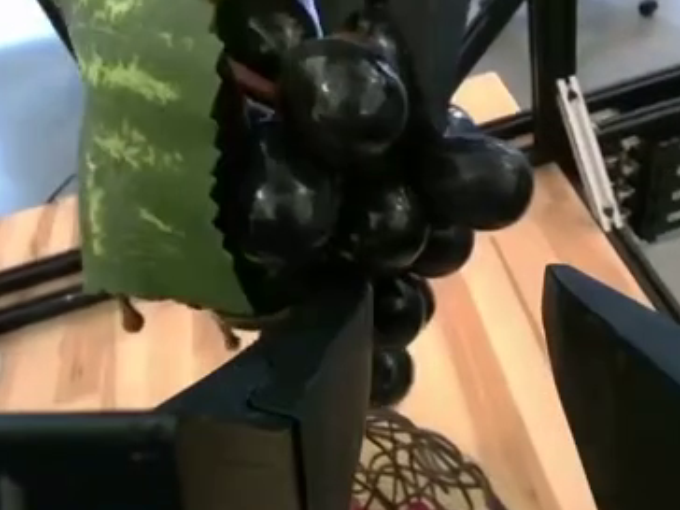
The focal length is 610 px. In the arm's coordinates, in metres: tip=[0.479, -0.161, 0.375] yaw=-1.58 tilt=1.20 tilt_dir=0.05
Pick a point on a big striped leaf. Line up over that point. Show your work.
Big striped leaf: at (144, 90)
Where the gripper would land: below the image
Offset right in the image ≈ -0.040 m
Offset up in the image ≈ 0.006 m
Image right, in the arm's axes = (cos(yaw), sin(yaw)) = (cos(-1.58), sin(-1.58)) = (-0.009, -1.000)
Image up, in the arm's axes = (-sin(yaw), cos(yaw)) = (1.000, -0.009)
Move = offset right * image right + offset up * image up = -0.040 * (-0.009, -1.000) + 0.006 * (1.000, -0.009) = (0.006, 0.040) m
Target = tip + move = (0.479, -0.161) + (0.006, 0.040) = (0.485, -0.121) m
Length of the move = sqrt(0.006^2 + 0.040^2) = 0.040 m
Lined up to begin with (within 0.02 m)? 0.040 >= 0.02, so no
